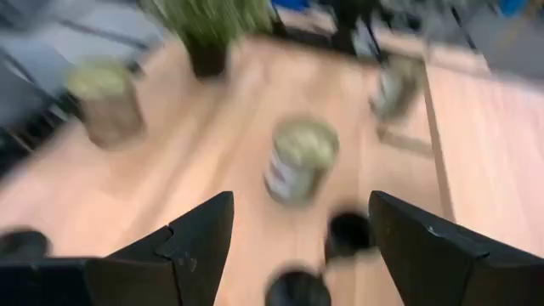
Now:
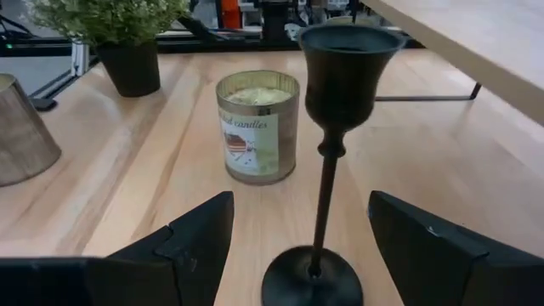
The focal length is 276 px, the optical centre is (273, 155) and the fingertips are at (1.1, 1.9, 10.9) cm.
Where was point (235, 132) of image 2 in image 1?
[278, 165]
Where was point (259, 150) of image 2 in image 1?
[292, 186]
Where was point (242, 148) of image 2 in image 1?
[280, 178]
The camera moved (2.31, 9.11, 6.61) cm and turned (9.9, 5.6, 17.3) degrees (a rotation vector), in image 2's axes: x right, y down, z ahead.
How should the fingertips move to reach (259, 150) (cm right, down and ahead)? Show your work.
Same point in image 1: (292, 186)
Lens distortion: small
With the camera's turn undone = (292, 186) rotated by (-9.9, -5.6, -17.3) degrees = (281, 232)
Disparity in y = 232 - 150 = 82 px
Pixels from centre = 232 - 155 = 77 px
Depth = (focal length * move down - pixels from centre * move ahead) / disparity = (276 * 9.11 - 77 * 6.61) / 82 = (2514.36 - 508.97) / 82 = 2005.39 / 82 = 24.5 cm
Right of the camera = (x - centre x) * depth / focal length = (259 - 273) * 24.5 / 276 = -1.2 cm
Down from the camera = (y - centre y) * depth / focal length = (150 - 155) * 24.5 / 276 = -0.4 cm
From the fingertips = (right, down, depth) - fingertips = (-1.2, -0.4, 24.5) - (1.1, 1.9, 10.9) = (-2.3, -2.3, 13.6) cm
If I closed now, would that point be between the fingertips? no
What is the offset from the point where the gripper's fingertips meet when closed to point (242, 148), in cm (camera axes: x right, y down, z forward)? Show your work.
Same point in image 1: (280, 178)
Lens distortion: small
With the camera's turn undone = (280, 178) rotated by (-9.9, -5.6, -17.3) degrees = (267, 227)
Disparity in y = 227 - 148 = 79 px
Pixels from centre = 227 - 155 = 72 px
Depth = (focal length * move down - pixels from centre * move ahead) / disparity = (276 * 9.11 - 72 * 6.61) / 79 = (2514.36 - 475.92) / 79 = 2038.44 / 79 = 25.8 cm
Right of the camera = (x - centre x) * depth / focal length = (242 - 273) * 25.8 / 276 = -2.9 cm
Down from the camera = (y - centre y) * depth / focal length = (148 - 155) * 25.8 / 276 = -0.7 cm
From the fingertips = (right, down, depth) - fingertips = (-2.9, -0.7, 25.8) - (1.1, 1.9, 10.9) = (-4.0, -2.6, 14.9) cm
If I closed now, would that point be between the fingertips? no
